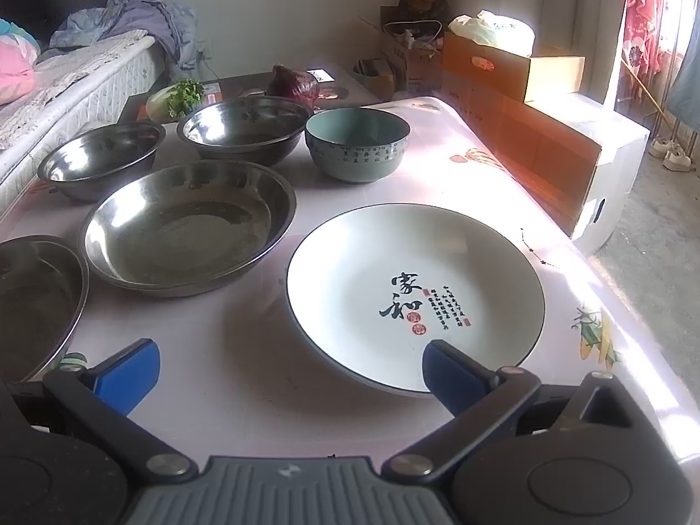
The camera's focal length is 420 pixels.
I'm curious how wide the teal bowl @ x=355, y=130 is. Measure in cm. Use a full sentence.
From the image, the width of the teal bowl @ x=355, y=130 is estimated at 10.3 centimeters.
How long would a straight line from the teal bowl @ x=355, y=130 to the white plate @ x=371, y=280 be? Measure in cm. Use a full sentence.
Taking depth into account, the teal bowl @ x=355, y=130 and the white plate @ x=371, y=280 are 23.4 centimeters apart.
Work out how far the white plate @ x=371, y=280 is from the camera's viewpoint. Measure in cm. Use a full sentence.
The white plate @ x=371, y=280 is at a depth of 31.5 centimeters.
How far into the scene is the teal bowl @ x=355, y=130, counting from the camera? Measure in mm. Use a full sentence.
Looking through the camera, the teal bowl @ x=355, y=130 is about 479 millimeters away.
